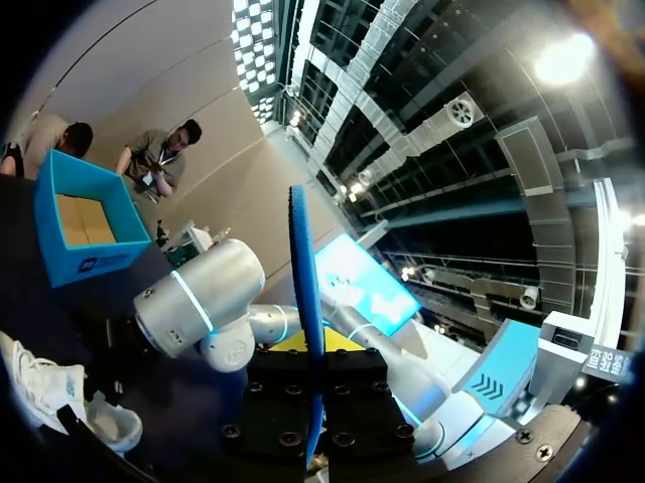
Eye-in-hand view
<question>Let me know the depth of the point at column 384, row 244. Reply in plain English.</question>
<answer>The distance between the lens and the point at column 384, row 244 is 8.08 m.</answer>
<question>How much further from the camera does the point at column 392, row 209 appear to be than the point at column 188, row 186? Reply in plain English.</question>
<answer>Behind the point at column 188, row 186, at a greater camera distance, sits the point at column 392, row 209, by 4.63 m.</answer>
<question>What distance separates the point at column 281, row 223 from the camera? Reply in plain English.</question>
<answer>The image puts the point at column 281, row 223 at a depth of 2.31 m.</answer>
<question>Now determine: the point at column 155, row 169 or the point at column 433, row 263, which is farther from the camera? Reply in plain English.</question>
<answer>As for the point at column 155, row 169 and the point at column 433, row 263, the farther away is the point at column 433, row 263.</answer>
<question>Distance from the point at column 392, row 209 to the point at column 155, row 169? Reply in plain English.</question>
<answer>Going straight from the point at column 155, row 169 to the point at column 392, row 209 covers 6.78 m.</answer>
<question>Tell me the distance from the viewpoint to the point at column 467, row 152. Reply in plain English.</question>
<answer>The point at column 467, row 152 is at a depth of 3.38 m.</answer>
